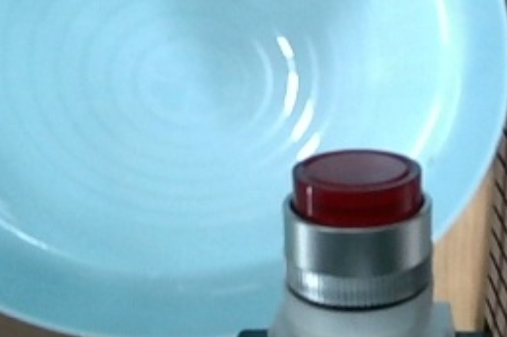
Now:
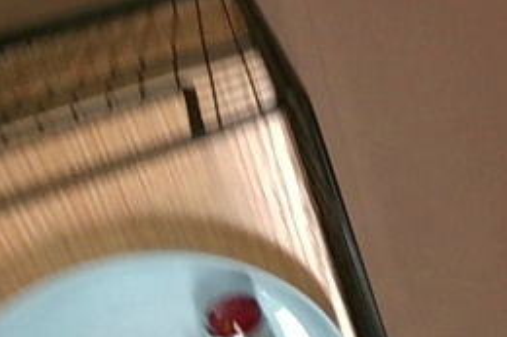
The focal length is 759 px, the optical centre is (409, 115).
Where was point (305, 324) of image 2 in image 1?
out of view
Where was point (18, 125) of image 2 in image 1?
out of view
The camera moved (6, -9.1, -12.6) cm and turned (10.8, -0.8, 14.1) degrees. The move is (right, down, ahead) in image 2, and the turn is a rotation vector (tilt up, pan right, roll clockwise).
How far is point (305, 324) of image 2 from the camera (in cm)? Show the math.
In image 1: out of view, so can't triangulate
Depth by eye: about 34.4 cm
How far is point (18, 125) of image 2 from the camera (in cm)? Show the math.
In image 1: out of view, so can't triangulate
Depth by eye: about 29.4 cm
